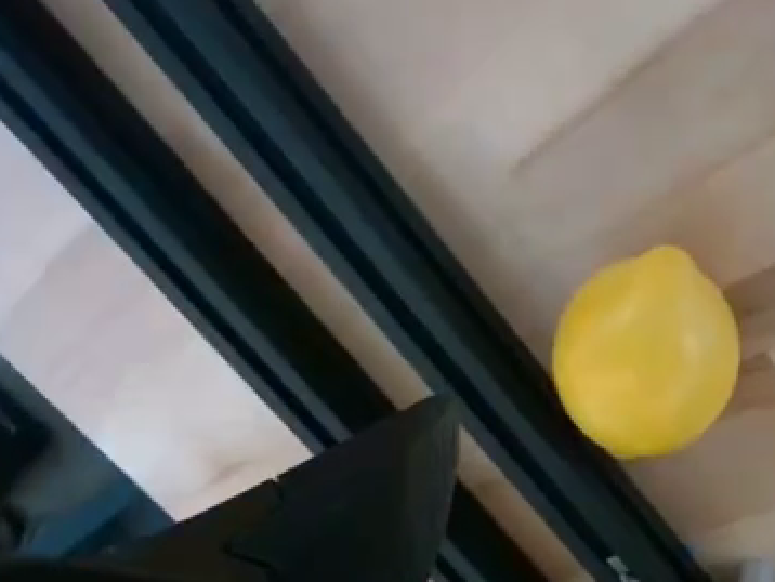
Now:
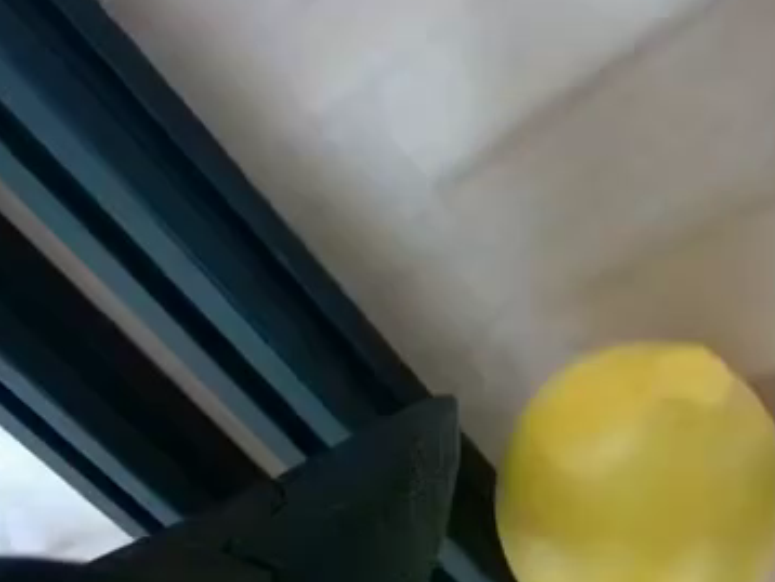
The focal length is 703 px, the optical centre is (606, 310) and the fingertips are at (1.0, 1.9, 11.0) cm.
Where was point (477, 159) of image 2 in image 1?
[535, 150]
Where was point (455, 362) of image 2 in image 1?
[524, 290]
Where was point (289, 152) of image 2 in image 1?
[416, 154]
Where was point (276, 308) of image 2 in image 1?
[408, 254]
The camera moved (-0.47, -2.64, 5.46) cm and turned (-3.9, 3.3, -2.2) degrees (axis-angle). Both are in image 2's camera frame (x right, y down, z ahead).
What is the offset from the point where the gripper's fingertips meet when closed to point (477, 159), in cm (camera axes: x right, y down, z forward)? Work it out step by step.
Same point in image 1: (535, 150)
Lens distortion: small
Corrected for the turn = (535, 150) rotated by (3.9, -3.3, 2.2) degrees = (499, 94)
Disparity in y = 94 - 159 = -65 px
Pixels from centre = 94 - 310 = -216 px
Depth = (focal length · move down - pixels from centre · move ahead) / disparity = (703 · (-2.64) - (-216) · 5.46) / (-65) = (-1855.92 - (-1179.36)) / (-65) = -676.56 / (-65) = 10.4 cm
Right of the camera = (x - centre x) · depth / focal length = (477 - 606) · 10.4 / 703 = -1.9 cm
Down from the camera = (y - centre y) · depth / focal length = (159 - 310) · 10.4 / 703 = -2.2 cm
Offset = (right, down, depth) - fingertips = (-1.9, -2.2, 10.4) - (1.0, 1.9, 11.0) = (-2.9, -4.1, -0.6) cm
Between the fingers? no
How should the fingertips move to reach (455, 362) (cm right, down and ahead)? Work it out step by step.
Same point in image 1: (524, 290)
Lens distortion: small
Corrected for the turn = (524, 290) rotated by (3.9, -3.3, 2.2) degrees = (484, 238)
Disparity in y = 238 - 362 = -124 px
Pixels from centre = 238 - 310 = -72 px
Depth = (focal length · move down - pixels from centre · move ahead) / disparity = (703 · (-2.64) - (-72) · 5.46) / (-124) = (-1855.92 - (-393.12)) / (-124) = -1462.8 / (-124) = 11.8 cm
Right of the camera = (x - centre x) · depth / focal length = (455 - 606) · 11.8 / 703 = -2.5 cm
Down from the camera = (y - centre y) · depth / focal length = (362 - 310) · 11.8 / 703 = 0.9 cm
Offset = (right, down, depth) - fingertips = (-2.5, 0.9, 11.8) - (1.0, 1.9, 11.0) = (-3.5, -1.0, 0.8) cm
Between the fingers? maybe
